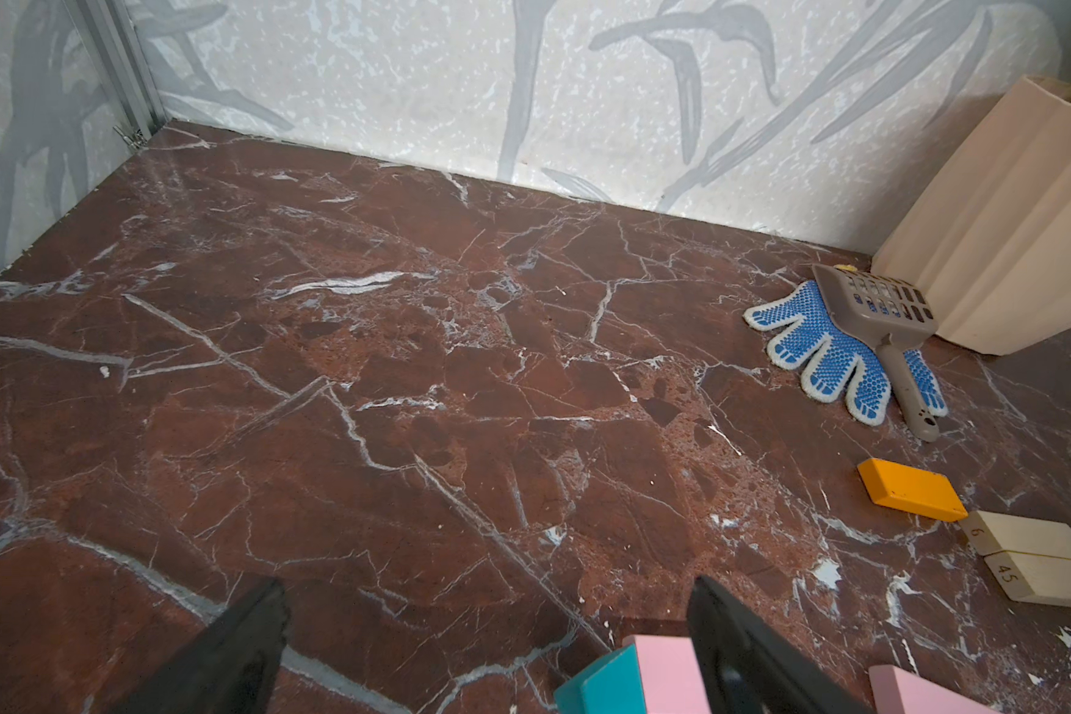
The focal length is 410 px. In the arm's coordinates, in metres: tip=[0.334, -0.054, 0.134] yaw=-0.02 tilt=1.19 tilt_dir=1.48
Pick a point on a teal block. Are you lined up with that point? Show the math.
Teal block: pixel (602, 697)
Where the gripper would land if lowered vertically: (436, 674)
Gap right in the picture: about 0.065 m
Gap up in the picture: about -0.011 m
Picture right, in the arm's axes = (cos(yaw), sin(yaw)) = (cos(-0.02), sin(-0.02)) = (1.000, -0.020)
Picture up, in the arm's axes = (-sin(yaw), cos(yaw)) = (0.020, 1.000)
Move = gap right * picture right + gap up * picture up = 0.065 * (1.000, -0.020) + (-0.011) * (0.020, 1.000) = (0.065, -0.012) m
New position = tip + move = (0.334, -0.054) + (0.065, -0.012) = (0.399, -0.066) m
Distance to move = sqrt(0.065^2 + (-0.012)^2) = 0.066 m
Lined up (within 0.02 m)? 0.066 >= 0.02, so no
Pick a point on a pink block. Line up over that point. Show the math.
Pink block: pixel (915, 705)
Where the gripper would land if lowered vertically: (436, 674)
Gap right in the picture: about 0.235 m
Gap up in the picture: about -0.012 m
Picture right, in the arm's axes = (cos(yaw), sin(yaw)) = (cos(-0.02), sin(-0.02)) = (1.000, -0.020)
Picture up, in the arm's axes = (-sin(yaw), cos(yaw)) = (0.020, 1.000)
Move = gap right * picture right + gap up * picture up = 0.235 * (1.000, -0.020) + (-0.012) * (0.020, 1.000) = (0.235, -0.017) m
New position = tip + move = (0.334, -0.054) + (0.235, -0.017) = (0.569, -0.071) m
Distance to move = sqrt(0.235^2 + (-0.017)^2) = 0.236 m
Lined up before the move (within 0.02 m)? 0.236 >= 0.02, so no
